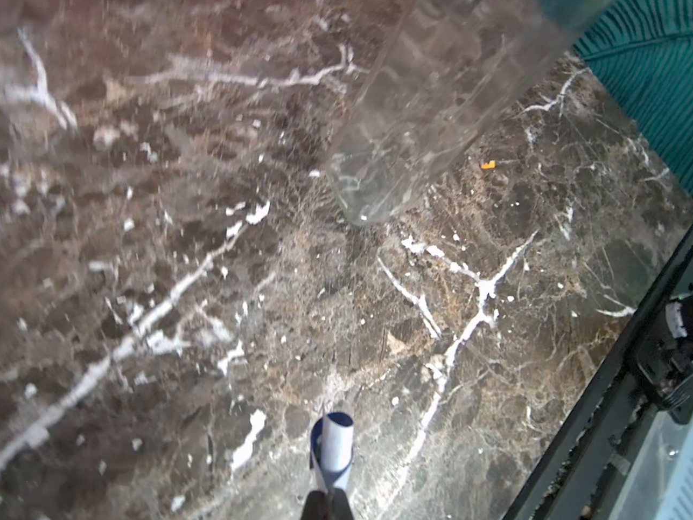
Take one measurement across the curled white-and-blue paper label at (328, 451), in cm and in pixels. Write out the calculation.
Actual size ~ 1.1 cm
Edge pixels: (309, 451), (352, 451)
Apparent size = 352 - 309 = 43 px
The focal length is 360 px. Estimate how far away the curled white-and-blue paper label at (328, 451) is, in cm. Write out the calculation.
Distance from the camera = focal length * actual size / apparent size = 360 * 1.1 / 43 = 9.2 cm
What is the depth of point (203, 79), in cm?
25.6
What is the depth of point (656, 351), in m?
0.329
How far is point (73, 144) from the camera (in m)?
0.208
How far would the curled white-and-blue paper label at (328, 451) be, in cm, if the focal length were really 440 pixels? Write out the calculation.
Distance from the camera = focal length * actual size / apparent size = 440 * 1.1 / 43 = 11.3 cm
